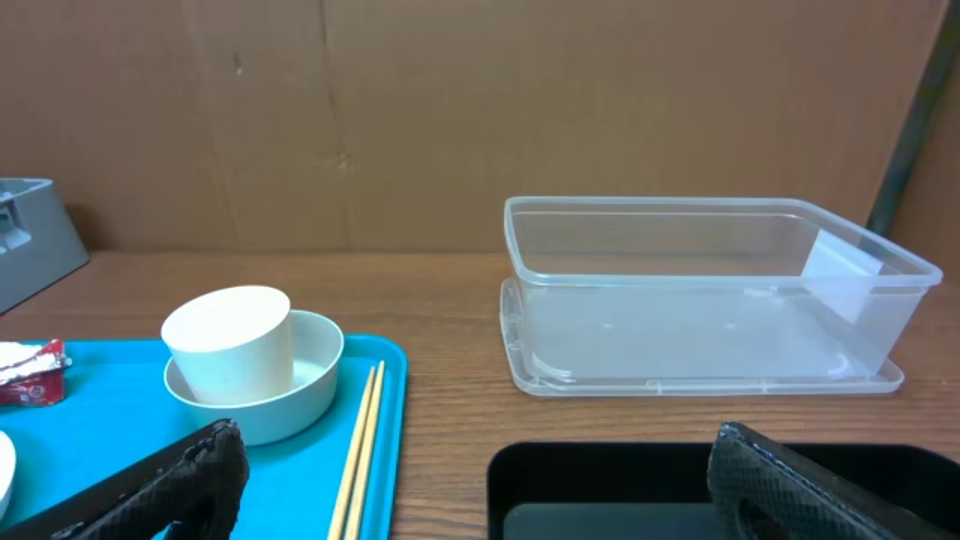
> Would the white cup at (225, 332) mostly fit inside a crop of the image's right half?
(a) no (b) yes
(a)
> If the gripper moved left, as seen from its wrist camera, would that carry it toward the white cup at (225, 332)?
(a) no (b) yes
(b)
